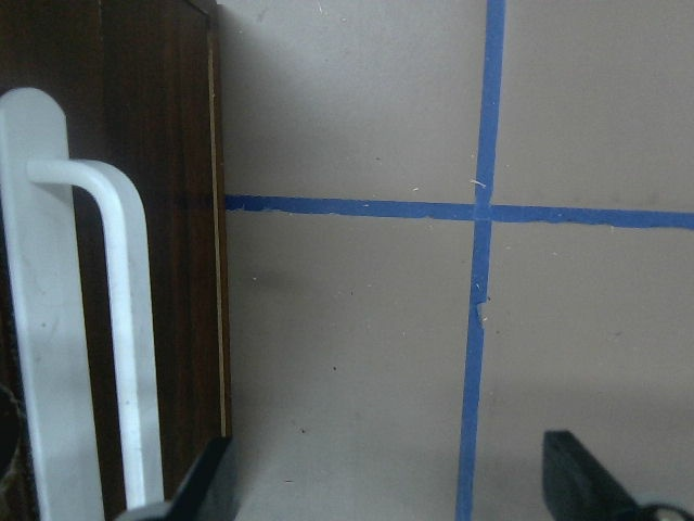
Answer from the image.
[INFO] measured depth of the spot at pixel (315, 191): 12.2 in.
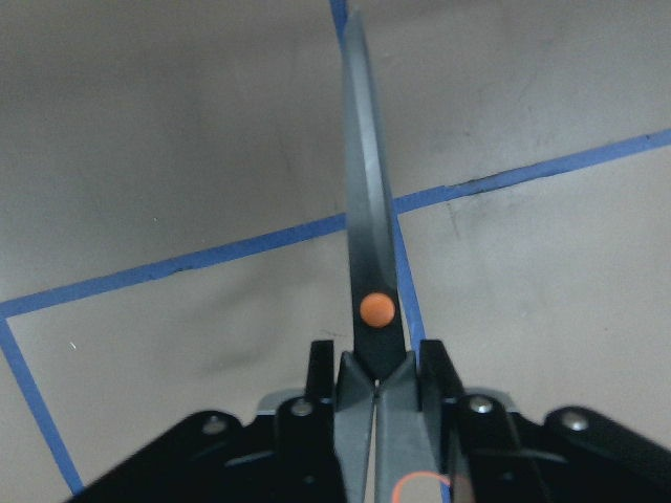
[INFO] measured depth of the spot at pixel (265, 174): 11.2 in.
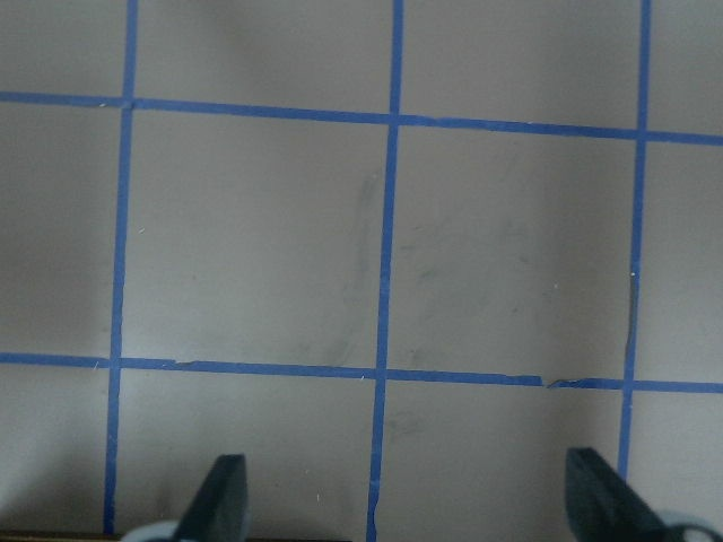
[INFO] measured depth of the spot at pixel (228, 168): 19.0 in.
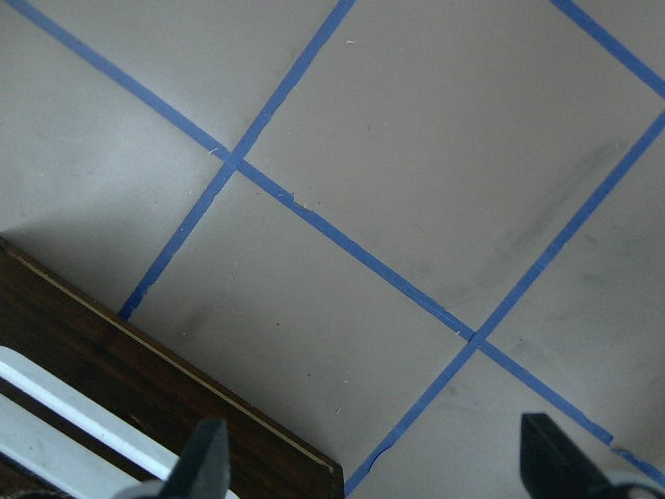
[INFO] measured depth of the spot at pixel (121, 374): 13.1 in.
